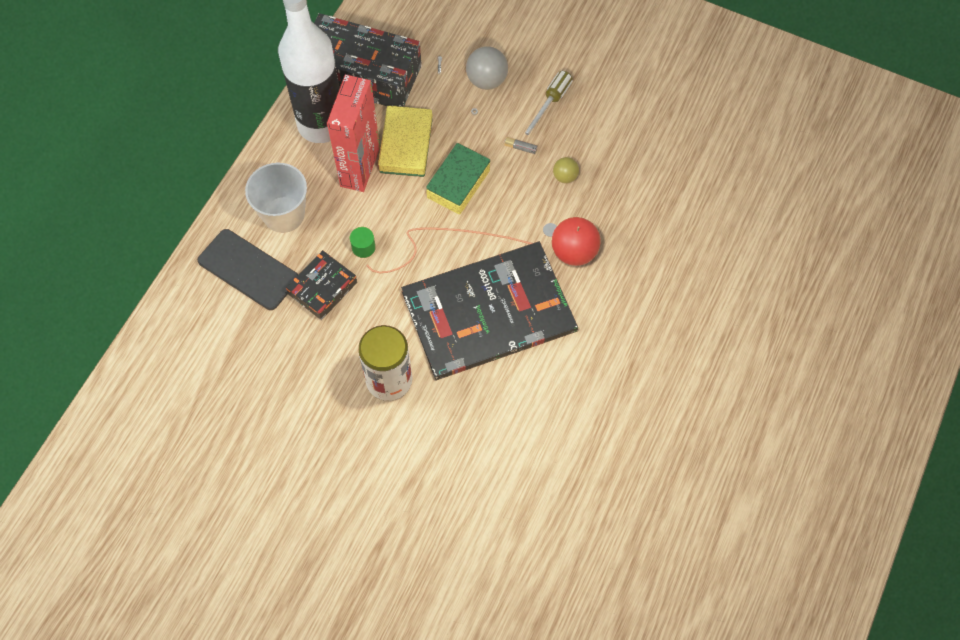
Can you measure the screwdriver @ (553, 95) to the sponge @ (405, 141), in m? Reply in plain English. 0.25m or so.
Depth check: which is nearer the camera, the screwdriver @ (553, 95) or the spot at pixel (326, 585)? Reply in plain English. The spot at pixel (326, 585).
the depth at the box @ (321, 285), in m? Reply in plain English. About 1.63m from the camera.
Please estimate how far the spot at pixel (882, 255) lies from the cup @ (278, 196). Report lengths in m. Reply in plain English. They're about 0.91m apart.
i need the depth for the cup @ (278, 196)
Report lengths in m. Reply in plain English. It's 1.72m away.
